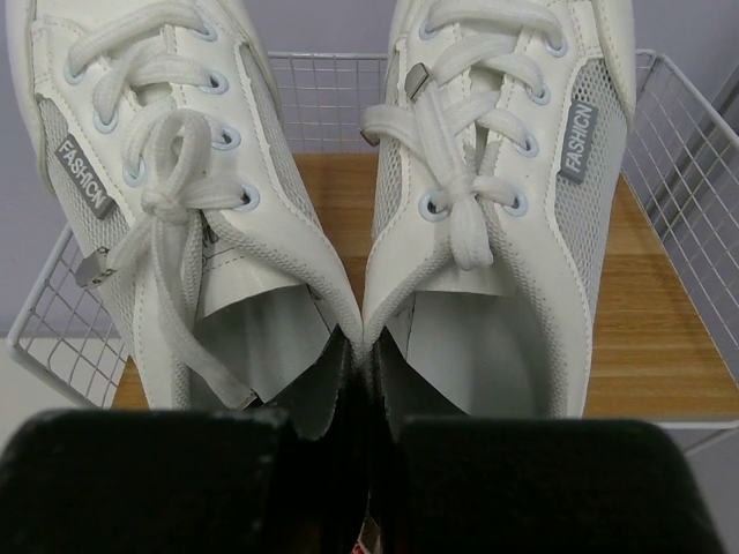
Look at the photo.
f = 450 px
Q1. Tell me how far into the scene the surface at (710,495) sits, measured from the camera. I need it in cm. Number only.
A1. 44.2

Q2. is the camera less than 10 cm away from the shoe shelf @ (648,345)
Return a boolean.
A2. false

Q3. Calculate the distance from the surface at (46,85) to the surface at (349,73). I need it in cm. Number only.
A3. 20.0

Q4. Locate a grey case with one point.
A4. no grey case in this image

